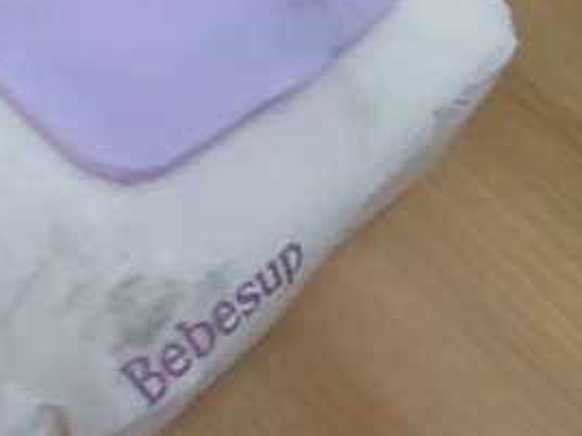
In this photo, of the spot at (x=487, y=107) and the lid near (x=159, y=1), the one closer to the camera is the lid near (x=159, y=1).
The spot at (x=370, y=213) has a depth from the camera of 0.222 meters.
The range offset of the spot at (x=500, y=228) beyond the spot at (x=381, y=358) is 0.045 meters.
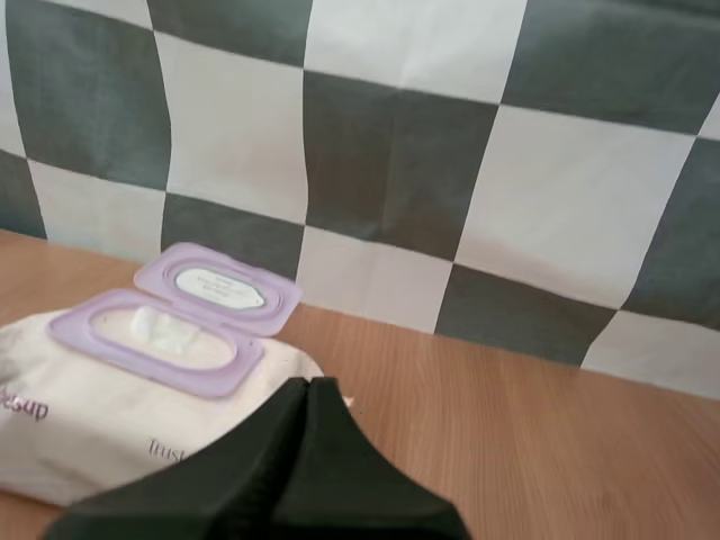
In this photo, of the pack near (x=135, y=415) and the spot at (x=267, y=347), the one closer to the camera is the pack near (x=135, y=415).
The spot at (x=68, y=351) has a depth from the camera of 0.237 meters.
The range offset of the spot at (x=44, y=270) beyond the spot at (x=219, y=54) is 0.062 meters.
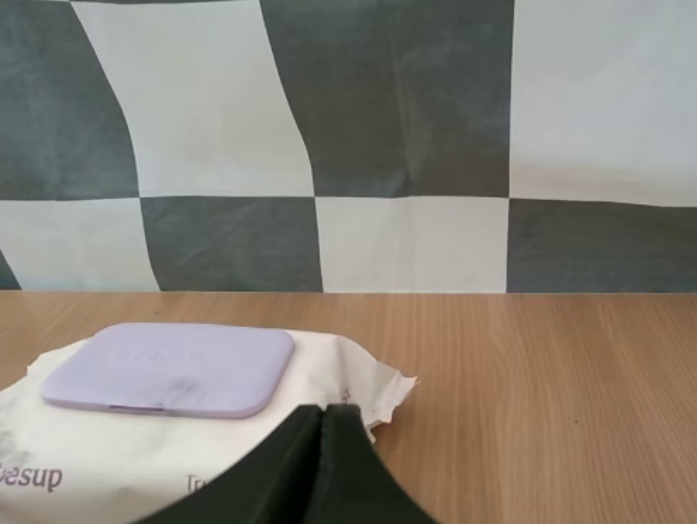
In this photo, of the lid near (x=169, y=369) and the spot at (x=548, y=427), the one closer to the camera is the lid near (x=169, y=369).
The pack near (x=149, y=445) has a depth from the camera of 0.233 meters.
The range offset of the spot at (x=400, y=258) beyond the spot at (x=556, y=69) is 0.111 meters.
